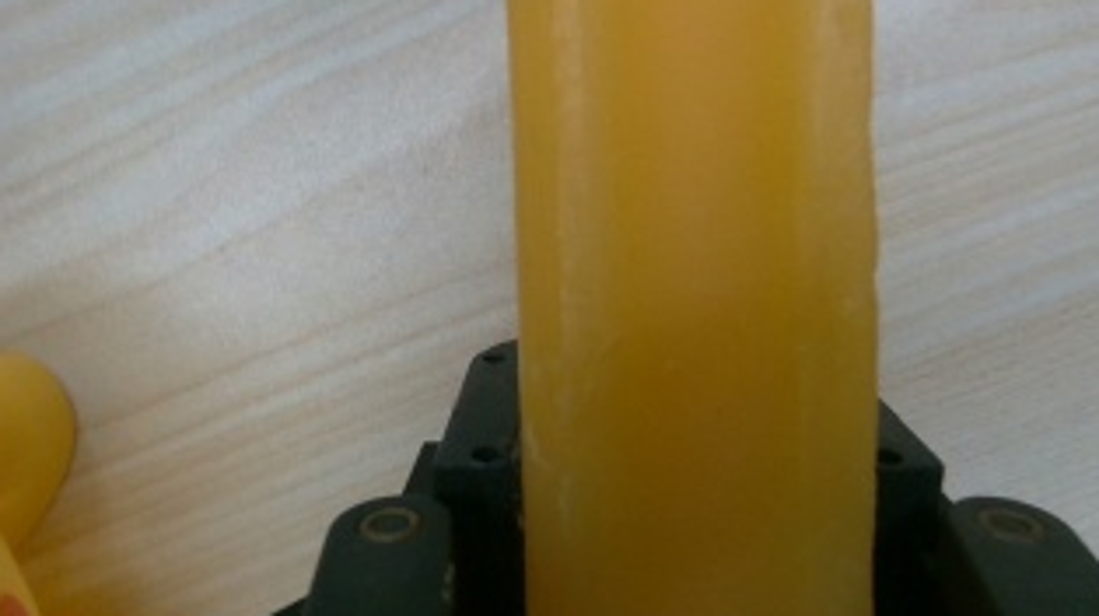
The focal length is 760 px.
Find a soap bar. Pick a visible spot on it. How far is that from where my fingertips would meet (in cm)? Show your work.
Where the fingertips would meet: pixel (656, 397), depth ≈ 11.4 cm
Soap bar: pixel (691, 26), depth ≈ 5.9 cm
Ahead = object depth − fingertip depth = 5.9 − 11.4 = -5.5 cm
Right of the fingertips ≈ -0.2 cm
Down from the fingertips ≈ -3.3 cm
Distance = √(ahead² + right² + down²) = √((-5.5)² + (-0.2)² + (-3.3)²) = 6.4 cm
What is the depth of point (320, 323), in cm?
13.4
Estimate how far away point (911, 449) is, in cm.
8.1
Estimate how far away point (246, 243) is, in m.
0.13
